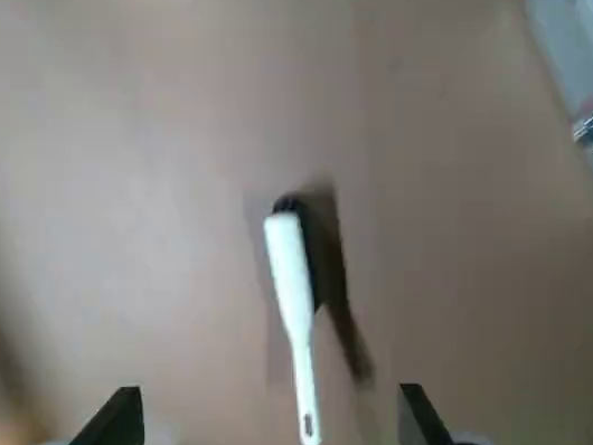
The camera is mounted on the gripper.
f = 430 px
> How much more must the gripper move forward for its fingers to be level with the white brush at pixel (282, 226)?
0.309 meters or so.
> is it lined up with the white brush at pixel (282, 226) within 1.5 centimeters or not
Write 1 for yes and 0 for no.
0
